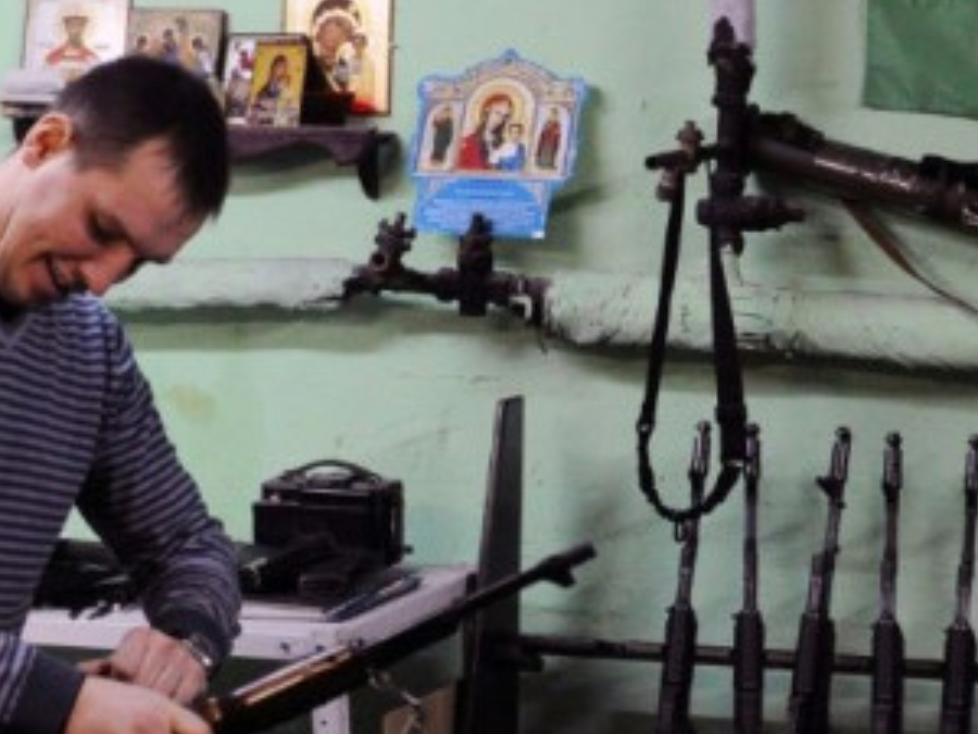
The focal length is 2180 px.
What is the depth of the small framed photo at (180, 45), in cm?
328.3
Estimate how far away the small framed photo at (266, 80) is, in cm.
321.9
